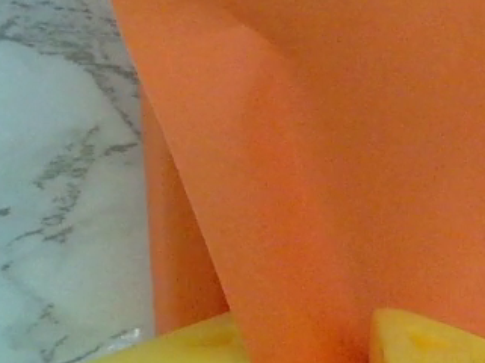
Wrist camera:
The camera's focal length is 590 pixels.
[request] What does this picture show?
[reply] A close-up of a smooth orange sheet, with yellow gripper fingers at the bottom edge and a white, grey-veined marble-look surface on the left.
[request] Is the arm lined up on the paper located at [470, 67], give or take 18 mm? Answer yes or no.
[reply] No
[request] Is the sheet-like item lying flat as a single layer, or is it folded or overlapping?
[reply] Folded or overlapping
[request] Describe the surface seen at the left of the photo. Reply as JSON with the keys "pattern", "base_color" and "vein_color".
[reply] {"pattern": "marble", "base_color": "white", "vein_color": "grey"}
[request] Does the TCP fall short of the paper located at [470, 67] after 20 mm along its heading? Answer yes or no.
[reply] Yes
